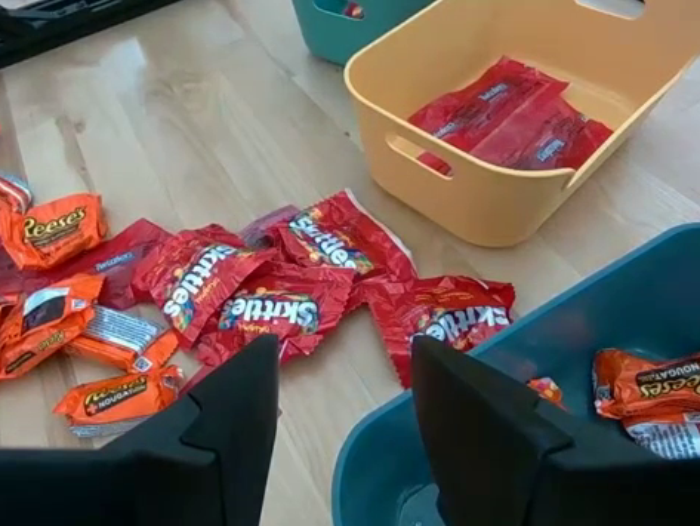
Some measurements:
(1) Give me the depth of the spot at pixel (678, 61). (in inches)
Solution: 12.5 in.
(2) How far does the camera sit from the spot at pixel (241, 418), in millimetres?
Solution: 66 mm.
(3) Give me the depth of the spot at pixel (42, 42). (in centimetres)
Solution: 47.3 cm.
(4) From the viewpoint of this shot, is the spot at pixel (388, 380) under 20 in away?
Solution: Yes.
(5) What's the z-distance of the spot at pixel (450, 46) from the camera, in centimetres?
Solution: 35.4 cm.
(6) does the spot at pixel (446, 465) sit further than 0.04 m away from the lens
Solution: Yes.
